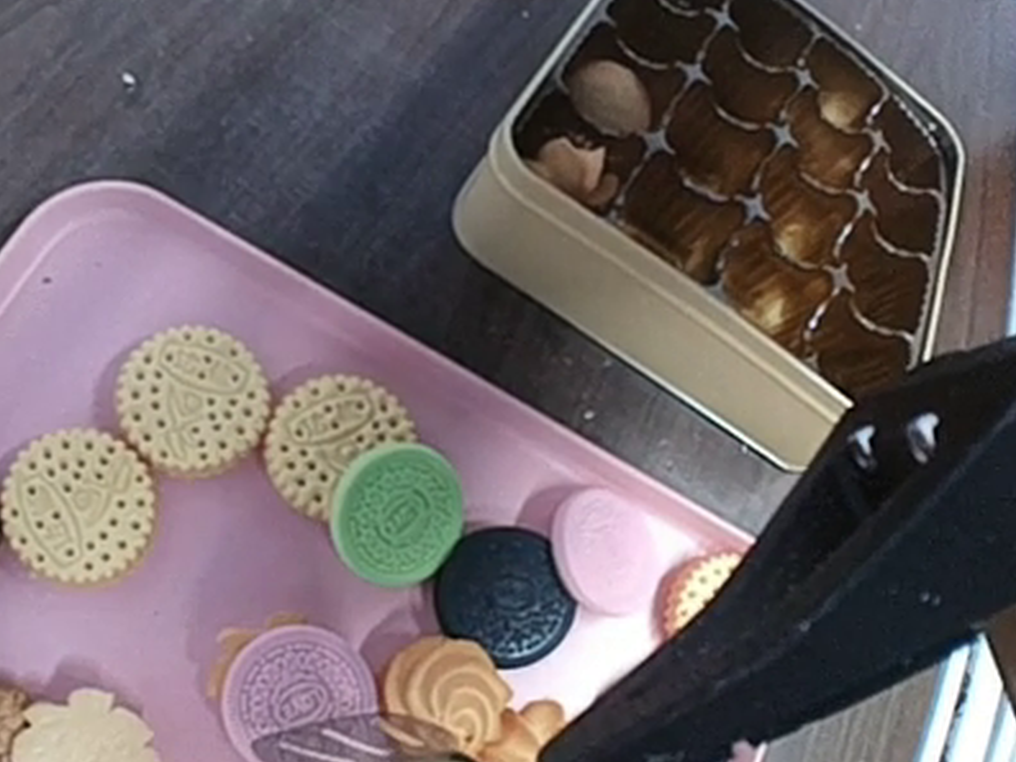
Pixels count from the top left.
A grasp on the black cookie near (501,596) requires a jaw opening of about 0.044 m.
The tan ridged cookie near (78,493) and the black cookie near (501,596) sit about 0.132 m from each other.
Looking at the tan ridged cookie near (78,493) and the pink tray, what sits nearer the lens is the tan ridged cookie.
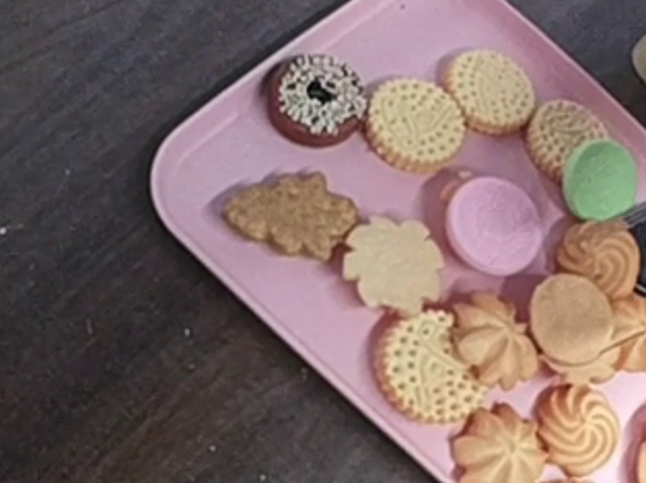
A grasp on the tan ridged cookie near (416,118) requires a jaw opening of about 0.046 m.
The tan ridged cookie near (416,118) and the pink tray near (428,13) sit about 0.078 m from each other.
